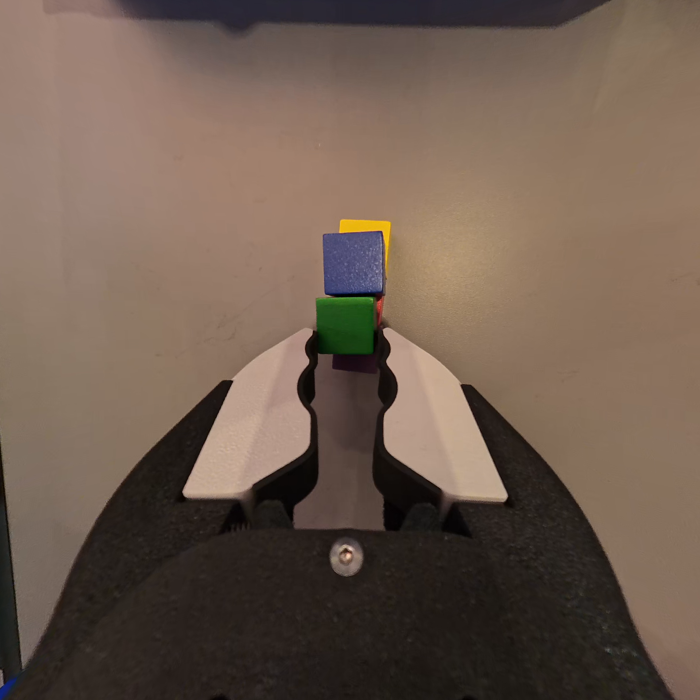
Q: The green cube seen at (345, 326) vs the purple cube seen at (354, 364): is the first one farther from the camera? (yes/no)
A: no
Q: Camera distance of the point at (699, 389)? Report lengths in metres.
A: about 0.151 metres
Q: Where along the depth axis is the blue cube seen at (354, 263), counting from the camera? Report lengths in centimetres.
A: about 12.2 centimetres
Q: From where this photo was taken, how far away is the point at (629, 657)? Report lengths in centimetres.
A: about 4.3 centimetres
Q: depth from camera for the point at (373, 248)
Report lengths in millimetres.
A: about 121 millimetres
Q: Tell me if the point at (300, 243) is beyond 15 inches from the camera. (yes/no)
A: no
